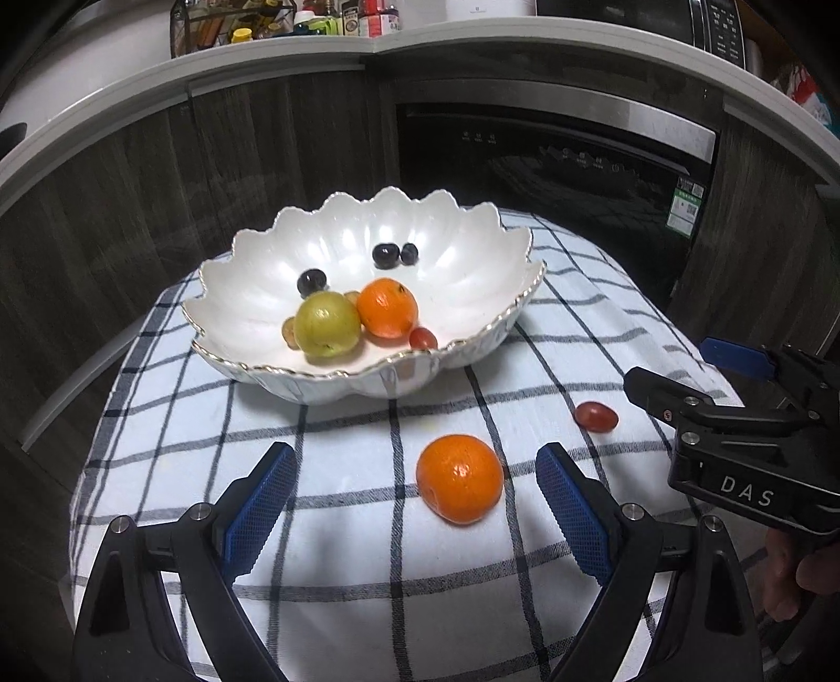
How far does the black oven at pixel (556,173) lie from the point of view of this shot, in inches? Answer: Maybe 16.9 inches.
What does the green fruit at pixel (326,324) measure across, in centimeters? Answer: Approximately 4.6 centimeters.
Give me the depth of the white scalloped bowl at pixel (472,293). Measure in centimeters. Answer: Somewhere near 27.9 centimeters.
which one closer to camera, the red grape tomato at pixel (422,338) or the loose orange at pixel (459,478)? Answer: Going with the loose orange.
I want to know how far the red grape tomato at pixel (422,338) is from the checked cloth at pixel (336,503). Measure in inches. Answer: Around 4.9 inches, point to point.
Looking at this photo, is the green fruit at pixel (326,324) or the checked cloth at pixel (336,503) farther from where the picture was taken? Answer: The farther one is the green fruit.
